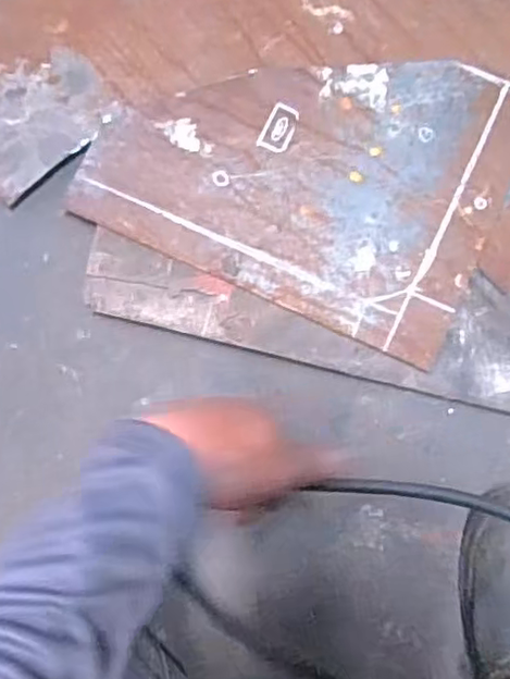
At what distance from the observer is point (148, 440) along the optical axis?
0.318m

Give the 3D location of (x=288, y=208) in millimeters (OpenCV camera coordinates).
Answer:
(30, -116, 611)

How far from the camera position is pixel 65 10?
63.9 cm

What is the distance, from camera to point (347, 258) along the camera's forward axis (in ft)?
1.982

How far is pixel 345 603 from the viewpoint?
1.923 feet

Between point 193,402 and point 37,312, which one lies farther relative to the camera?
point 37,312

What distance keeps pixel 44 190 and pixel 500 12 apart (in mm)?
444

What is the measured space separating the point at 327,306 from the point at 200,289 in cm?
11.2

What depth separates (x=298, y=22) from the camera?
2.097 ft

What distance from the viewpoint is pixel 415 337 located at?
59.9 centimetres

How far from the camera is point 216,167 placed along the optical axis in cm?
61.7

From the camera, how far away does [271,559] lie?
58.3cm

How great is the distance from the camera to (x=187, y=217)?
0.608 metres

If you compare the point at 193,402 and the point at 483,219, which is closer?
the point at 193,402

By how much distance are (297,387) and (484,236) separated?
8.35 inches

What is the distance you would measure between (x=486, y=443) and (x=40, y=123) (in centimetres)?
49.0

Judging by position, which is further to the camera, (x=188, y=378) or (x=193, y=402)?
(x=188, y=378)

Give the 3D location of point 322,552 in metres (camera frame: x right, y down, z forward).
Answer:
(0.059, 0.186, 0.590)

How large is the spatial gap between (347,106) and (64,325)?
0.324 metres

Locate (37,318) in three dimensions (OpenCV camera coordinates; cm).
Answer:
(-19.6, -1.9, 61.1)

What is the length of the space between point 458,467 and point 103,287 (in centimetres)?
34.9
